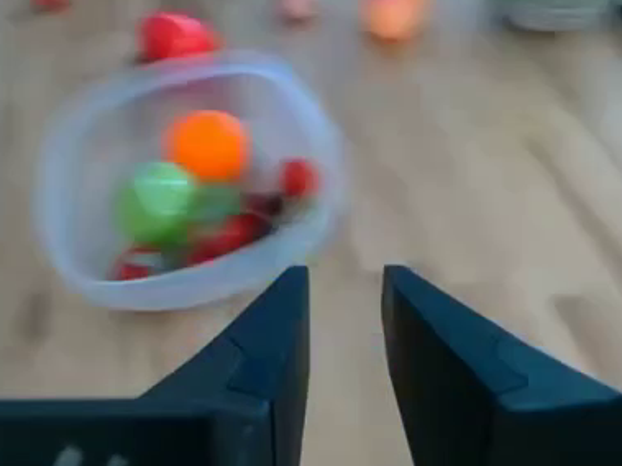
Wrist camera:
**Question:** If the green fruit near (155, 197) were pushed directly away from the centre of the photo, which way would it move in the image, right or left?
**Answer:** left

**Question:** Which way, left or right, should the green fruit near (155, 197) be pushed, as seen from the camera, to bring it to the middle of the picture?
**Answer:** right

